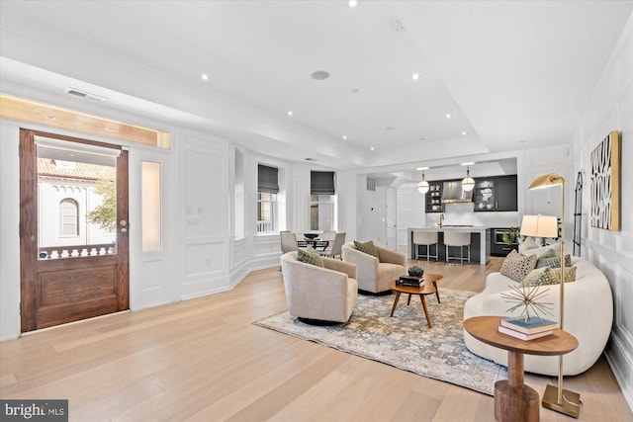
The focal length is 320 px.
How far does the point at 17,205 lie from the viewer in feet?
11.3

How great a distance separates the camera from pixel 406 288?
373cm

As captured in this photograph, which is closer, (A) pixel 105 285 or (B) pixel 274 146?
(A) pixel 105 285

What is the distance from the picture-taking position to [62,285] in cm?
384

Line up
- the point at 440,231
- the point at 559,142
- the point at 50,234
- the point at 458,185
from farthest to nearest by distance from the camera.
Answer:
the point at 458,185 > the point at 440,231 > the point at 559,142 > the point at 50,234

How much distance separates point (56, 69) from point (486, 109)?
497 cm

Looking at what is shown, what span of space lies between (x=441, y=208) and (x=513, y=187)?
2.24 metres

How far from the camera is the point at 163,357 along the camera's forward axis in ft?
9.46

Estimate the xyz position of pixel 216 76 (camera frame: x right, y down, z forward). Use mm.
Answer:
(-1285, -1721, 4078)

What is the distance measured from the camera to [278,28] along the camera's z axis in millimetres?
3016

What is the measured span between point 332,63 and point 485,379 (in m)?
3.46

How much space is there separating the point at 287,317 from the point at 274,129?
3.39 m

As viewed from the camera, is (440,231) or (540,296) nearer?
(540,296)

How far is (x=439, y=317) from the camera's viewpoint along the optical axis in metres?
3.87

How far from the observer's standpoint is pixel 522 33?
2.51m

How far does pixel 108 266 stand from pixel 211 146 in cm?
234

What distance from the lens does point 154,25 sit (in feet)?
9.77

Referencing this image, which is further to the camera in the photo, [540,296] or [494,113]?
[494,113]

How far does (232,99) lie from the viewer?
4.87 metres

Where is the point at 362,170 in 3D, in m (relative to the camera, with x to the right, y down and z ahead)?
(1.33, -1.17, 9.22)

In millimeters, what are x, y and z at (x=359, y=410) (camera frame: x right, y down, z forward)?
(280, 1299, 2072)

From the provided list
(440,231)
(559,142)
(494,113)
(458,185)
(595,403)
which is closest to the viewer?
(595,403)

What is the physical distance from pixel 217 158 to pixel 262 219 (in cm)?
285
